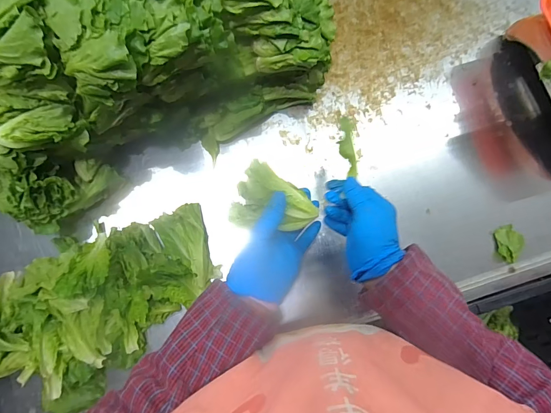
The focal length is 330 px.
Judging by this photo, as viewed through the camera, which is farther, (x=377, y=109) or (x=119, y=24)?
(x=377, y=109)

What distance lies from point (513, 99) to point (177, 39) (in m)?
0.620

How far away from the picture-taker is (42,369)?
45.4 centimetres

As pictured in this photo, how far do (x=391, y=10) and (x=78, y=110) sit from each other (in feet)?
1.903

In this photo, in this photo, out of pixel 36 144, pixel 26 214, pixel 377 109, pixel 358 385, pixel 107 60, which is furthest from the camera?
pixel 377 109

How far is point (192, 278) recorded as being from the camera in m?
0.528

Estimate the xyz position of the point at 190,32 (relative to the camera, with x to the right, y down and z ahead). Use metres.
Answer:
(-0.095, -0.195, 0.363)

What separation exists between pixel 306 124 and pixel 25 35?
40.8cm

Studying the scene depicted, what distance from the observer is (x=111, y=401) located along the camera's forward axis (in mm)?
320

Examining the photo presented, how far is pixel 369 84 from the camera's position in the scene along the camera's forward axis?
1.980 ft

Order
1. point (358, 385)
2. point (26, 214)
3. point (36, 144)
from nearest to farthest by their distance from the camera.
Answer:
point (358, 385) → point (36, 144) → point (26, 214)

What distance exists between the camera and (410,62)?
0.611 m

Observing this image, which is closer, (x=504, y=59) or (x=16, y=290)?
(x=16, y=290)

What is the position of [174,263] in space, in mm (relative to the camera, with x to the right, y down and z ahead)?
(-158, 89, 515)

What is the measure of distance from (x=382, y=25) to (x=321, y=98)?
19.1 centimetres

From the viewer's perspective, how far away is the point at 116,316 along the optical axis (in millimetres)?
505

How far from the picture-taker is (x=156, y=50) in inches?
14.34

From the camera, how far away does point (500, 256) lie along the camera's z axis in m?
0.549

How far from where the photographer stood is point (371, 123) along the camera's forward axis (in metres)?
0.590

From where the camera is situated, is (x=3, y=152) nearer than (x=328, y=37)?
Yes

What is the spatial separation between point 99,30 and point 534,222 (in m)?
0.706

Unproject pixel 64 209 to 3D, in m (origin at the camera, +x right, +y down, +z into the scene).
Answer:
(-0.329, 0.005, 0.506)

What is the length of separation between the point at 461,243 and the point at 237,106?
0.442 metres
